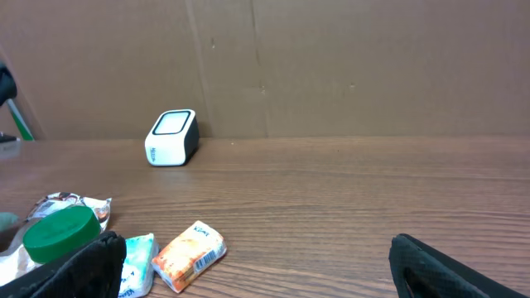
1. Scanning this image left to right, as in English, would you reach the teal snack packet near (142, 245) after or before the centre?
before
2. To centre the teal snack packet near (142, 245), which direction would be counterproductive to pan, left or right?
right
3. Where would you grab the green-lidded jar, its right or left side, to pull it out toward the nearest side edge of the image?
left
